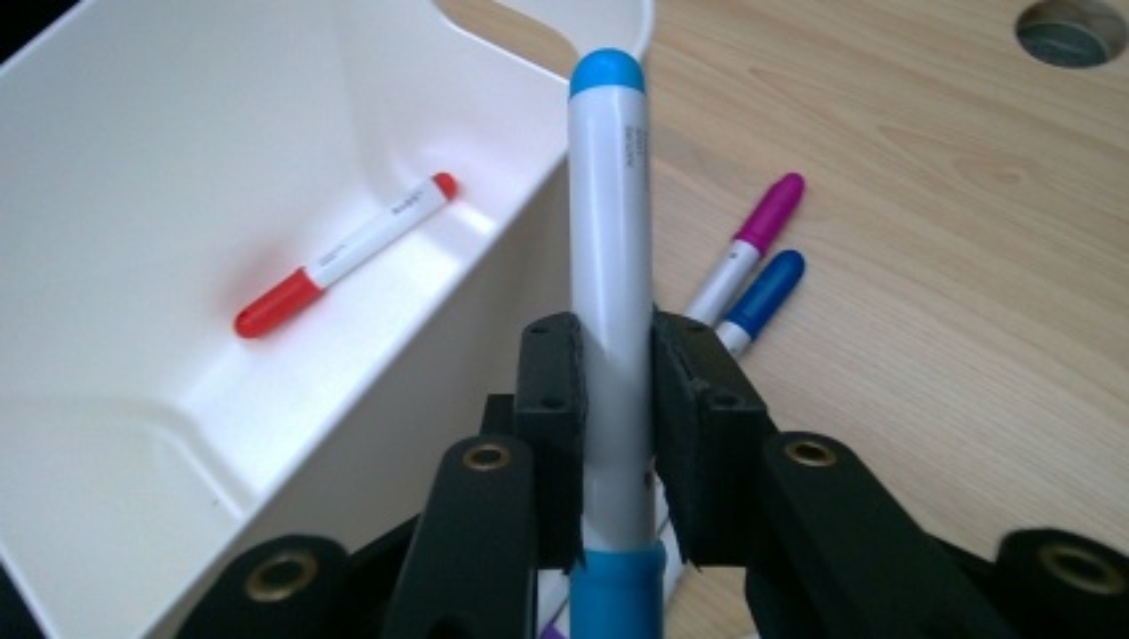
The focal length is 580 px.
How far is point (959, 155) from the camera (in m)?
0.281
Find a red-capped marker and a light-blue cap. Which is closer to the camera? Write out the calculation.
Red-capped marker: pixel (339, 254), depth: about 29.3 cm
Light-blue cap: pixel (616, 597), depth: about 8.8 cm
Depths: 8.8 < 29.3
Closer: light-blue cap
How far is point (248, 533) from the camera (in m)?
0.094
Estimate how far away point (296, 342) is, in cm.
28.8
